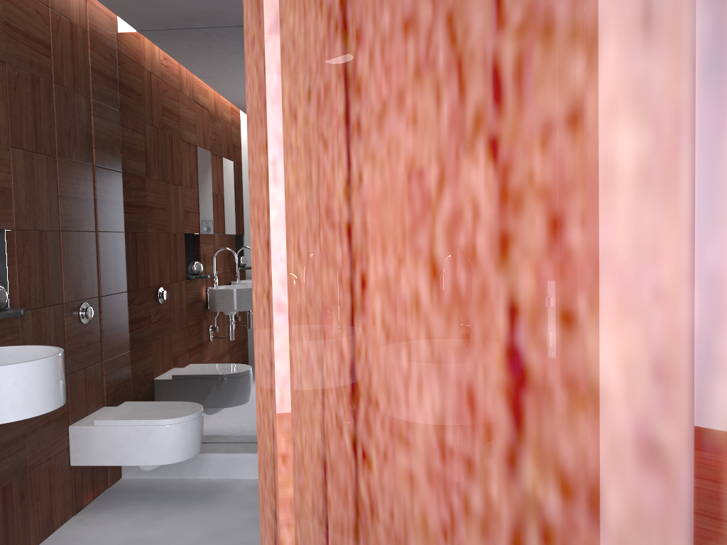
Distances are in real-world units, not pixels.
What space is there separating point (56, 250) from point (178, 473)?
4.27 ft

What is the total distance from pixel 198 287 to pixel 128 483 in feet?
3.44

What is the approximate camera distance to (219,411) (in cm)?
337

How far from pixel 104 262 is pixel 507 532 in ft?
10.5

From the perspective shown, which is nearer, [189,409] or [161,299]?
[189,409]

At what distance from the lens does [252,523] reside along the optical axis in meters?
2.70

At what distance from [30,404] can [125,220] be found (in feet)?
5.44

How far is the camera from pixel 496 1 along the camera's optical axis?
205 mm

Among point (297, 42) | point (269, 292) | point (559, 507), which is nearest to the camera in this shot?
point (559, 507)

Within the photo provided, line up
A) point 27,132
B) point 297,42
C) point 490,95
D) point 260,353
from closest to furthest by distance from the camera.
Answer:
point 490,95
point 297,42
point 260,353
point 27,132

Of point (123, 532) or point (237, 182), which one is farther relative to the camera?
point (237, 182)

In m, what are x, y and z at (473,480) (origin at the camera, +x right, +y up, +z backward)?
(0.04, -0.08, -0.23)

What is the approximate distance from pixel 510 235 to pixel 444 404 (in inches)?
3.2

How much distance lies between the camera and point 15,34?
245 centimetres

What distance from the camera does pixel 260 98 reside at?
522 mm

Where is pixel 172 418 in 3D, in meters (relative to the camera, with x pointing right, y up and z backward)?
(-0.84, -0.64, -2.77)

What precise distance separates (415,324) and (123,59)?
348 cm

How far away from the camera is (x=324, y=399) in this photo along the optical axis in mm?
402

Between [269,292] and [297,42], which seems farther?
[269,292]

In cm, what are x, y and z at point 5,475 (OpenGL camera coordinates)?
(-133, -76, -234)

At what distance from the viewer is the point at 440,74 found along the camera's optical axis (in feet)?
0.80

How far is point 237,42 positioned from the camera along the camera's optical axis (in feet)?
10.7

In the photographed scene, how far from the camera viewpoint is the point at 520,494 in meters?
0.20
